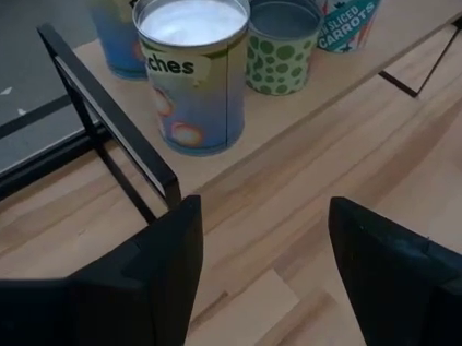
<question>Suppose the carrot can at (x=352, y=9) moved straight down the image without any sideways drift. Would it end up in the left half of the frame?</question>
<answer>no</answer>
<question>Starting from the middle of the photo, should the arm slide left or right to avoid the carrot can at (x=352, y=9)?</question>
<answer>left</answer>
